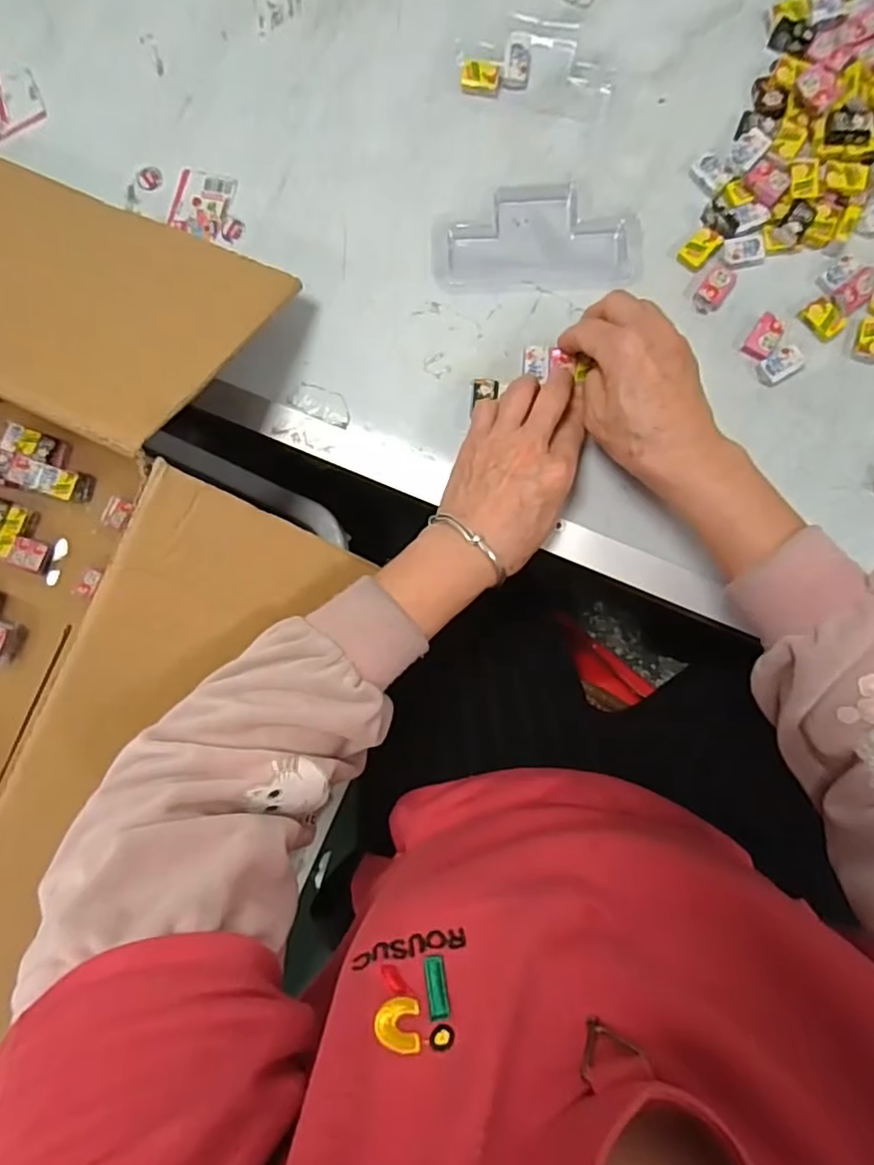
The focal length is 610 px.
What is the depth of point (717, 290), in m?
0.41
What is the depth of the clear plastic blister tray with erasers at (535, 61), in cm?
42.8
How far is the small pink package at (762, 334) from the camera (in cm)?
40.8
